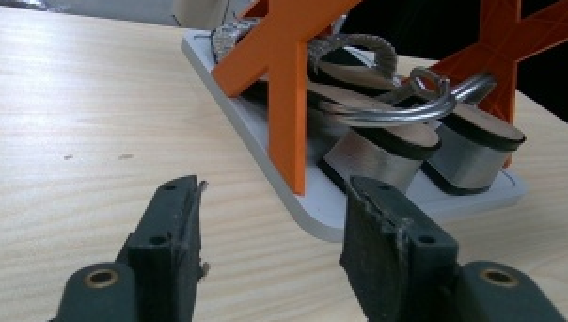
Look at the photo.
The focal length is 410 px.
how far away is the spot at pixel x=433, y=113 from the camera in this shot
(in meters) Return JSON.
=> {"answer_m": 0.226}
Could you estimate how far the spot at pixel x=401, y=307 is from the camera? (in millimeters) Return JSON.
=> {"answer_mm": 76}
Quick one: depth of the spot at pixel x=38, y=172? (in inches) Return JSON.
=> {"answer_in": 8.2}
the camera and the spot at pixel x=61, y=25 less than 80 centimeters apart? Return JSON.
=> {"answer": true}
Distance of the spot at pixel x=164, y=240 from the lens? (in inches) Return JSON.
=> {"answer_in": 2.8}
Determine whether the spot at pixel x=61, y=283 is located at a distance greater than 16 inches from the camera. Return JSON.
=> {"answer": false}
